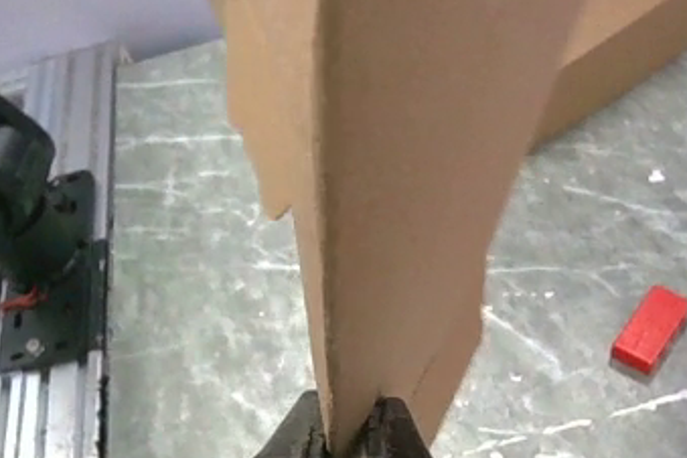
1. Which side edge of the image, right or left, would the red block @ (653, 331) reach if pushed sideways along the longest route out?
left
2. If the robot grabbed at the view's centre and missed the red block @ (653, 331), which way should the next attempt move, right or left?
right
